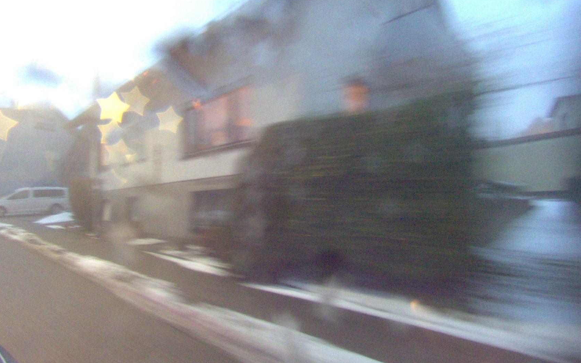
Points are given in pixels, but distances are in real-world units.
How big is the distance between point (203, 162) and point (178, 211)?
1768 mm

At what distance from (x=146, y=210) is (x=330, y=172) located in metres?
8.27

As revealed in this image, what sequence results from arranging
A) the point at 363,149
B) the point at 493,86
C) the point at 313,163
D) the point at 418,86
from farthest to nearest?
1. the point at 313,163
2. the point at 363,149
3. the point at 418,86
4. the point at 493,86

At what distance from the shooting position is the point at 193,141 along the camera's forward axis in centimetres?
988

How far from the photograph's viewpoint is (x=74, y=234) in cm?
1120

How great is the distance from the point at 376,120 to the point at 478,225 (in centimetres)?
158

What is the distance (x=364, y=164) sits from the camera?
4136 mm

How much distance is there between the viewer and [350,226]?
166 inches

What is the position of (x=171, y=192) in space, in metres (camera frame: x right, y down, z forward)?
(-3.46, 0.32, 9.85)

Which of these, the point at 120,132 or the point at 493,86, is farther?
the point at 120,132

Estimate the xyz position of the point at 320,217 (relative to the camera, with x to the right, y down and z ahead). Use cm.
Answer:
(38, 46, 450)

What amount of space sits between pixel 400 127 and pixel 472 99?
2.44 feet

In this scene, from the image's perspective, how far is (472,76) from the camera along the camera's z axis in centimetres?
346

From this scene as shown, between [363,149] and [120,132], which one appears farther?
[120,132]

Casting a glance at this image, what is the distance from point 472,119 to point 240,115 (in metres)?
5.73

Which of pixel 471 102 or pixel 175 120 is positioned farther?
pixel 175 120

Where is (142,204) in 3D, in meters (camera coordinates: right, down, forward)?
(-5.05, 0.76, 11.46)

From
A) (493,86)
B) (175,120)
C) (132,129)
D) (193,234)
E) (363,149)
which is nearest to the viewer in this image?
(493,86)

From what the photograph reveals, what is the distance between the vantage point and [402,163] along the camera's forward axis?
3.82 m

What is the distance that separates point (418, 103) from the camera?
3.85 meters

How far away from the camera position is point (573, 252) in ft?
15.4

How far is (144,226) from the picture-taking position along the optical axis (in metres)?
10.8

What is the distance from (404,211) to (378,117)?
44.2 inches
